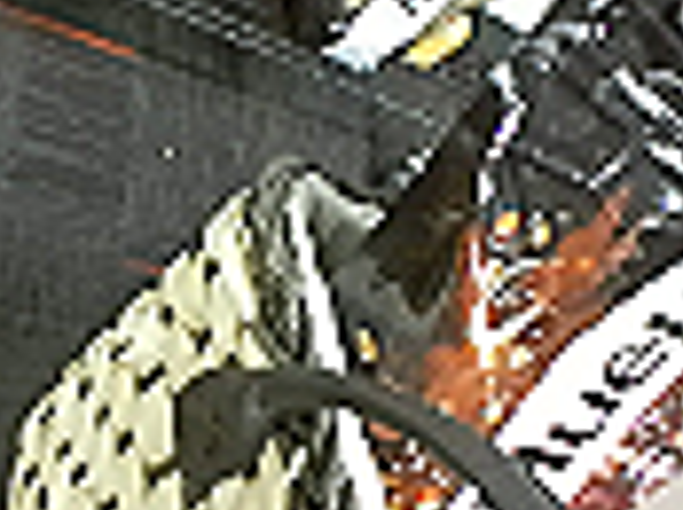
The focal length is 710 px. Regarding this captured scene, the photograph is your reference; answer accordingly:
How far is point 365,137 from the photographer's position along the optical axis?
1.22 meters

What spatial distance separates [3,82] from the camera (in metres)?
0.87

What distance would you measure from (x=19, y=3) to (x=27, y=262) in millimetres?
326

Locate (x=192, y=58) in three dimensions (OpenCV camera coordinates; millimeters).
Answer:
(-205, -274, 1048)

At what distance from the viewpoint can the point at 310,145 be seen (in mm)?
1130

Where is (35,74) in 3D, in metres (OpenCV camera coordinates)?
(-0.356, -0.210, 0.896)

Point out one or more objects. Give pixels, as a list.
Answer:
- glossy printed package (616, 325)
- cream chequered basket (145, 498)

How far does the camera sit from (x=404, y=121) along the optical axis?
129.9cm

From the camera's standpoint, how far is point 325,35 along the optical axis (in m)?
0.86

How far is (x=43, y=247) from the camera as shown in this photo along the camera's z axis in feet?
2.72

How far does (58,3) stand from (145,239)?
1.031 ft

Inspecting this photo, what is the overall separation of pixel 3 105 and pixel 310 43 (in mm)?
353

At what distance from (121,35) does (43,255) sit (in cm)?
33.4

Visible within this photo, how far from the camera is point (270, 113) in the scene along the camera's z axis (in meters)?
1.11

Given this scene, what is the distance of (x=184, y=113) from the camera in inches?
39.70
